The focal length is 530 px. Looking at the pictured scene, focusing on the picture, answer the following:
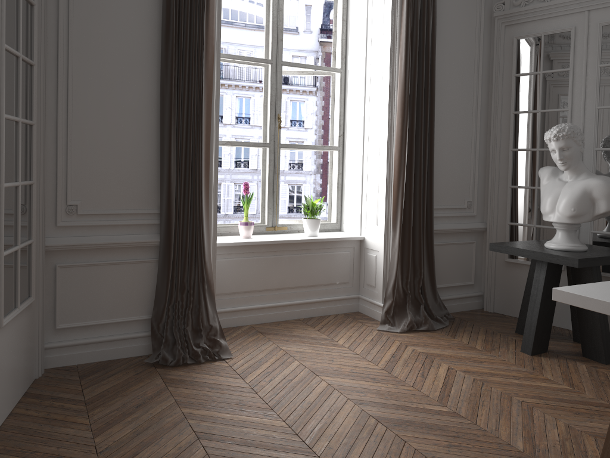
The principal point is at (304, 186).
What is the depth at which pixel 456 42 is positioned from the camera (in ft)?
15.6

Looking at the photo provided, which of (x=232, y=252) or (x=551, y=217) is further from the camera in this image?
(x=232, y=252)

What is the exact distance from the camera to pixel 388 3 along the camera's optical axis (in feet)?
14.6

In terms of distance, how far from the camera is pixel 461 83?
15.8ft

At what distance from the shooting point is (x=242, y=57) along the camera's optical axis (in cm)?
452

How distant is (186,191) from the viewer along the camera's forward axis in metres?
3.59

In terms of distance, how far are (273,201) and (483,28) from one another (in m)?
2.52

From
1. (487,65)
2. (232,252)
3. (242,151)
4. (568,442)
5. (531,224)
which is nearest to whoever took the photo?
(568,442)

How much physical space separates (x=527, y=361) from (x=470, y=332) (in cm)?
64

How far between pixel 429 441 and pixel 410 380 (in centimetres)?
74

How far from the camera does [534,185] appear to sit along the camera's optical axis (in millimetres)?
4611

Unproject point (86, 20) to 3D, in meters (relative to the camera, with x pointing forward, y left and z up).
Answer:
(3.33, 1.38, 1.05)

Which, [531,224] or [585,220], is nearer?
[585,220]

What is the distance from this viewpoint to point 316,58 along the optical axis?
786 cm

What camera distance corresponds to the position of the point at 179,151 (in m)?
3.55

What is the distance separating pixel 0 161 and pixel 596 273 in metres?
3.77

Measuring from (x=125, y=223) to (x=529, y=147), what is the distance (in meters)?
3.42

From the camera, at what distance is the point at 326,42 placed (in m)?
7.87

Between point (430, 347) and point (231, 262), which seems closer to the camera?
point (430, 347)

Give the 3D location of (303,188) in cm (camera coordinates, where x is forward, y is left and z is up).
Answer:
(790, 2, -4)

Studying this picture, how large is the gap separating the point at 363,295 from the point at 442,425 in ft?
6.82

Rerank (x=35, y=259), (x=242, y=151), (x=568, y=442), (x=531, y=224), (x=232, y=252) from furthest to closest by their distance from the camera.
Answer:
1. (x=242, y=151)
2. (x=531, y=224)
3. (x=232, y=252)
4. (x=35, y=259)
5. (x=568, y=442)

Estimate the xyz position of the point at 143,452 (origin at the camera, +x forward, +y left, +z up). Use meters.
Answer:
(2.36, 0.73, -1.19)
